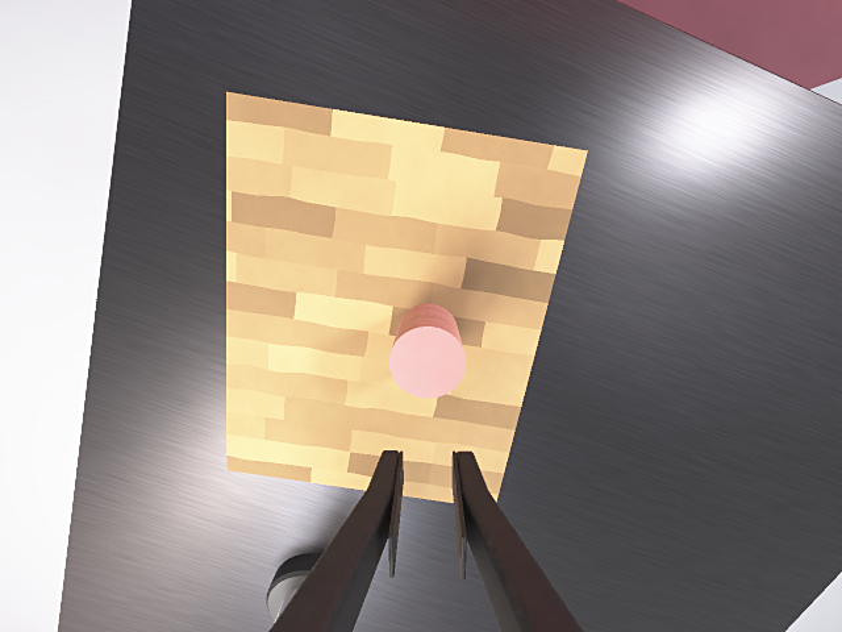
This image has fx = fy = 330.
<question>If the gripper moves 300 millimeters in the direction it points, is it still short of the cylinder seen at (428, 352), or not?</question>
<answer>no</answer>
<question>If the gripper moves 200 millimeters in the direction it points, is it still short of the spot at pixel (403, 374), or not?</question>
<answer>no</answer>
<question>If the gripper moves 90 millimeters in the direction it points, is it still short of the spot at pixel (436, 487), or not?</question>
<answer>yes</answer>
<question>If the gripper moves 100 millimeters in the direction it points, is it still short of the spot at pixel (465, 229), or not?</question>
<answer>yes</answer>
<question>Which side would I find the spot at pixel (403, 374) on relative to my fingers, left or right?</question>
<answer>left</answer>
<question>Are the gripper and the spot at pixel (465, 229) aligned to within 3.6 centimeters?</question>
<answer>no</answer>
